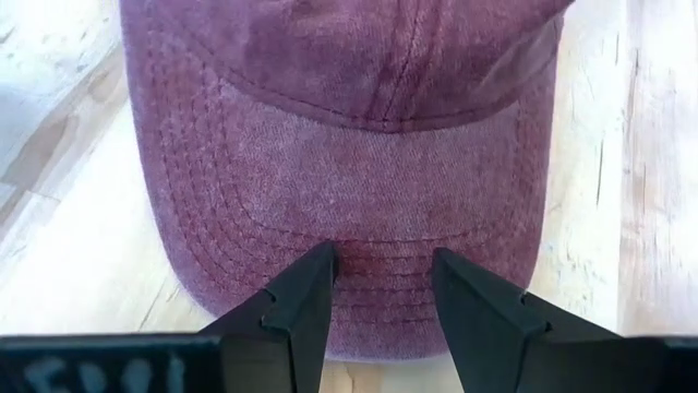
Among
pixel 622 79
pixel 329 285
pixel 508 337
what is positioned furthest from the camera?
pixel 622 79

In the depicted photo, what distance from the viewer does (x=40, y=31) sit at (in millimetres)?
128

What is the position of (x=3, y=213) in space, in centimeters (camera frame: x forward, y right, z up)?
(11.1, -11.1, -0.5)

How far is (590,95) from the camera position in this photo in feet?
0.511

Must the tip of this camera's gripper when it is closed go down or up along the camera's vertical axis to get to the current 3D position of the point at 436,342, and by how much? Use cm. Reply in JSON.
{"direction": "down", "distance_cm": 2.7}

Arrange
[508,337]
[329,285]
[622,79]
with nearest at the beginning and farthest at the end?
[508,337] < [329,285] < [622,79]

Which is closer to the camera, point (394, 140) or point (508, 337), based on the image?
point (508, 337)

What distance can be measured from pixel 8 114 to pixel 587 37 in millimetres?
237

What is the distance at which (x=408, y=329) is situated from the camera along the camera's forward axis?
4.42 inches

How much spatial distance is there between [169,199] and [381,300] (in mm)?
76

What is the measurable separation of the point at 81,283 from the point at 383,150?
105mm

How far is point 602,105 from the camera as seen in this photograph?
156 millimetres

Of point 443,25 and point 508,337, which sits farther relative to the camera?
point 443,25

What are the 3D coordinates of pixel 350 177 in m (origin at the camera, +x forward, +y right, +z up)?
(0.118, 0.000, 0.007)

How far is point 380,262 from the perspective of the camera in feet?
0.374

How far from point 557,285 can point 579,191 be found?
0.040 meters

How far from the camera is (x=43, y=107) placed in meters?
0.121

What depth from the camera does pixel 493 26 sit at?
13.0 cm

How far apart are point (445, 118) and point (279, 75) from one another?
0.197 feet

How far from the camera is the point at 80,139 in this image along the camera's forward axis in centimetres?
12.1

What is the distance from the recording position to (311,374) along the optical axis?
0.264 feet

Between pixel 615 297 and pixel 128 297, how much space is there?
0.173 meters

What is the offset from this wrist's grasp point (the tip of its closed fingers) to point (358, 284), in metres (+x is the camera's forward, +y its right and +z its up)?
(0.003, -0.008, -0.008)

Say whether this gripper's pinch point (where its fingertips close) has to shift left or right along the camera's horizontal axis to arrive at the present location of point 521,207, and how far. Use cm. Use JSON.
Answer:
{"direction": "right", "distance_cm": 5.0}

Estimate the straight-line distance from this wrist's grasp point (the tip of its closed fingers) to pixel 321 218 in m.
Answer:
0.024

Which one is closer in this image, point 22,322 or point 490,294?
point 490,294

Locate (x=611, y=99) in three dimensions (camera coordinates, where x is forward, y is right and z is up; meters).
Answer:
(0.157, 0.117, 0.045)
